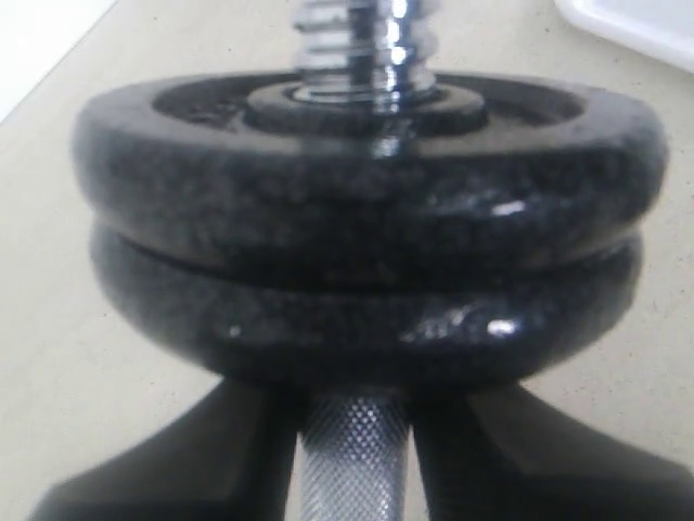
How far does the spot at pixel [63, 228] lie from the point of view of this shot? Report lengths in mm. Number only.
412
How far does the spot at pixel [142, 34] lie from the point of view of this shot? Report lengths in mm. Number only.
468
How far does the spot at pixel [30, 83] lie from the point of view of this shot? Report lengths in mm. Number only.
462
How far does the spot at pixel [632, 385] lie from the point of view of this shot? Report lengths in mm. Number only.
219
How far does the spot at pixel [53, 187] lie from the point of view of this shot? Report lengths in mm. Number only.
438
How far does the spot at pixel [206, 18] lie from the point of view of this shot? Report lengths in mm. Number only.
438
